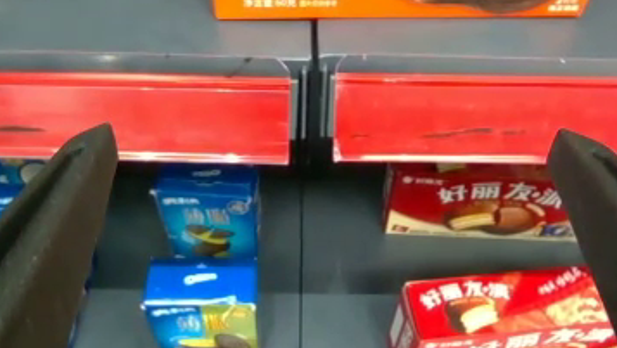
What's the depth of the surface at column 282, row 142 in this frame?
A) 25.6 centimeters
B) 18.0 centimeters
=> A) 25.6 centimeters
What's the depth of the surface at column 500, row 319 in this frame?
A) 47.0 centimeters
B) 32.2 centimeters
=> A) 47.0 centimeters
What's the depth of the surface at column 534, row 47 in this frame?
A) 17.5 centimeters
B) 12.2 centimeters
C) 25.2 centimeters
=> C) 25.2 centimeters
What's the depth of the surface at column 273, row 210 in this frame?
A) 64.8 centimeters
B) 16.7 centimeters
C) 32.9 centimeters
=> A) 64.8 centimeters
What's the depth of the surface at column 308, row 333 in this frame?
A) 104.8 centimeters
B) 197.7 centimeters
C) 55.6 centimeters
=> C) 55.6 centimeters
